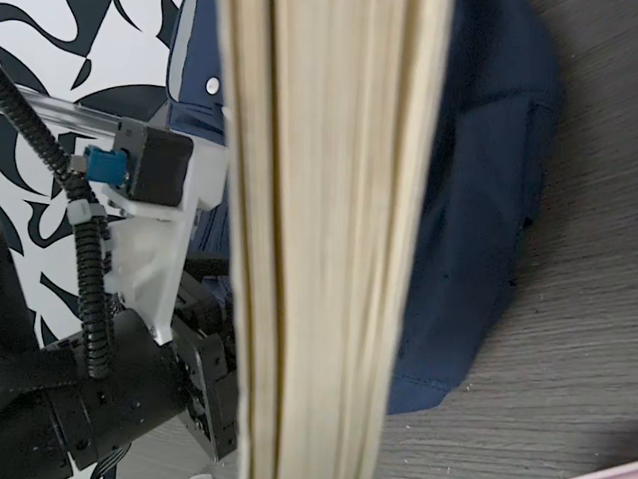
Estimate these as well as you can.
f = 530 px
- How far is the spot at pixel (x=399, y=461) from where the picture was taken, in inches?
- approximately 13.7 in
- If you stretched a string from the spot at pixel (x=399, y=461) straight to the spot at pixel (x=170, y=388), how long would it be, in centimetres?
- approximately 17.6 cm
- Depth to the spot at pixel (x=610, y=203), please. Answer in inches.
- approximately 10.4 in
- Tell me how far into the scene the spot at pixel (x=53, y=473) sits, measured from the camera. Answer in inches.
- approximately 8.5 in
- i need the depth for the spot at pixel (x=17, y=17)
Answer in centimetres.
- approximately 67.4 cm
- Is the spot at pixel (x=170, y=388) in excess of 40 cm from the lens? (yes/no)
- no
